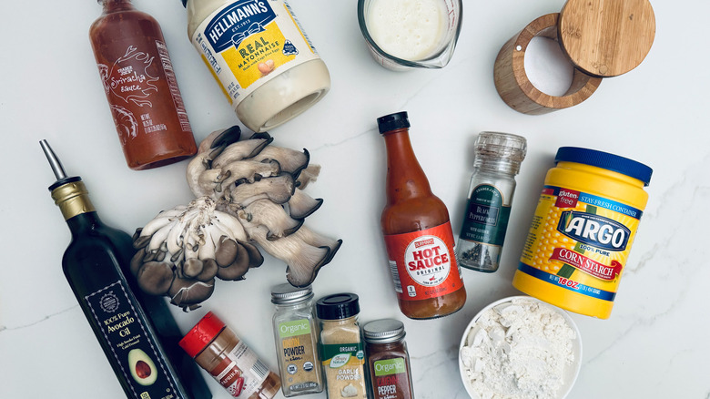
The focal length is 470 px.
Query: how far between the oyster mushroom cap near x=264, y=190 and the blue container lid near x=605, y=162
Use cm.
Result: 30 centimeters.
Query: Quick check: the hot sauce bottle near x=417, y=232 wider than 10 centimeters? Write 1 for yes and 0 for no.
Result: 0
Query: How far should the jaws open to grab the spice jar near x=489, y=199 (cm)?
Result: 4 centimeters.
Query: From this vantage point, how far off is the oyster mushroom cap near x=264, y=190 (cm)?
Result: 42 centimeters.
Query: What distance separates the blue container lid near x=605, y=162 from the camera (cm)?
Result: 42 centimeters.
